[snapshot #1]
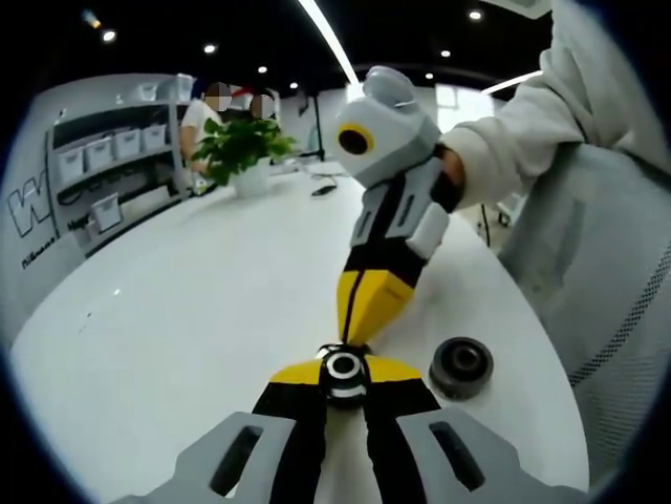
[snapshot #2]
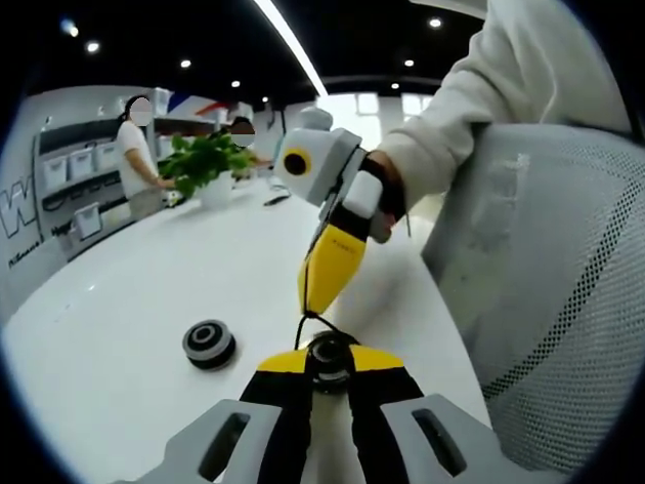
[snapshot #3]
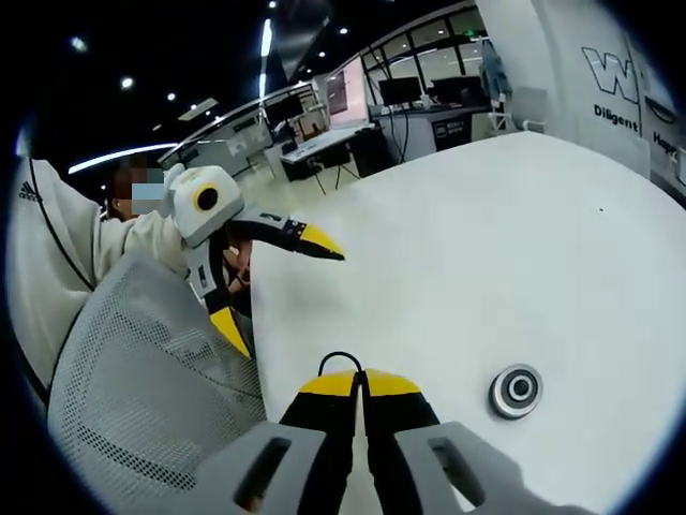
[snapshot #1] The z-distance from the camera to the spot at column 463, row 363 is 11 centimetres.
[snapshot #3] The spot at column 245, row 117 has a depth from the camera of 389 centimetres.
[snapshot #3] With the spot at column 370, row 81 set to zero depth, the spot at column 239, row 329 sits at -324 centimetres.
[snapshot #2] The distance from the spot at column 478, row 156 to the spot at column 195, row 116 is 334 centimetres.
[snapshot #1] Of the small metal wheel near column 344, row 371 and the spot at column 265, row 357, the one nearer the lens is the small metal wheel near column 344, row 371.
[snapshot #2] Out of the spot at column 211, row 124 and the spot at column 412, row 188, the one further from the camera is the spot at column 211, row 124.
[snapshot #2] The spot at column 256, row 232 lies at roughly 41 centimetres from the camera.
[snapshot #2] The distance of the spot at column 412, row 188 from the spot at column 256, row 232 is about 30 centimetres.
